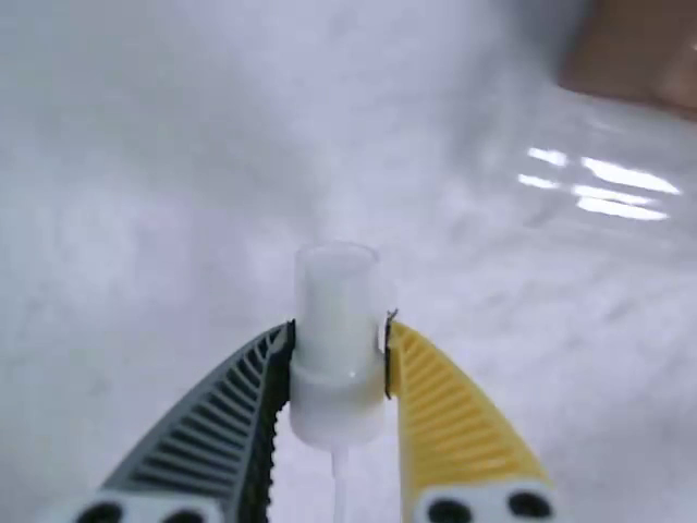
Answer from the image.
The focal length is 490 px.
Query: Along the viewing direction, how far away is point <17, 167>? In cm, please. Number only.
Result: 15.7
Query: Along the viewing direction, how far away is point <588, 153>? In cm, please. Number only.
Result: 15.9
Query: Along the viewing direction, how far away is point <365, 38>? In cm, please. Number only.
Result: 14.7
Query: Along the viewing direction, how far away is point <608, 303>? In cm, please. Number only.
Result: 17.9
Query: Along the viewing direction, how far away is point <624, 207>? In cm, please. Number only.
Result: 17.1
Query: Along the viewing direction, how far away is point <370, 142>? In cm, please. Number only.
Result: 15.7
